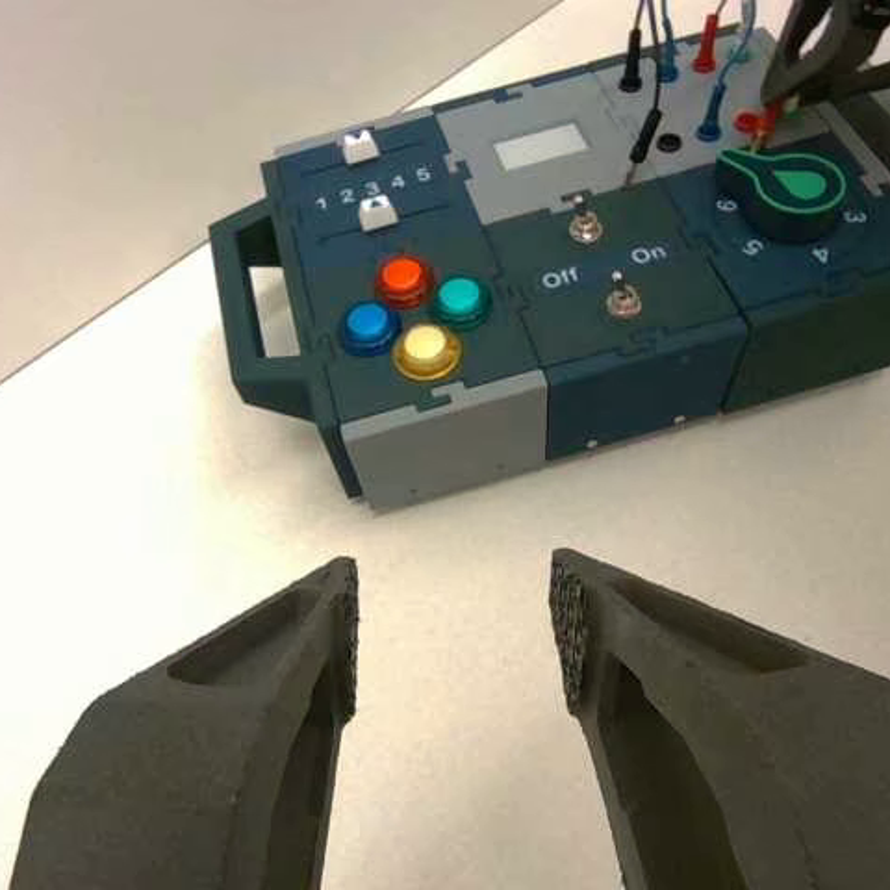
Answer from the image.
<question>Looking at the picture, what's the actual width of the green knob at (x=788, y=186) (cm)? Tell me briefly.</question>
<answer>The breadth of the green knob at (x=788, y=186) is about 5.4 cm.</answer>
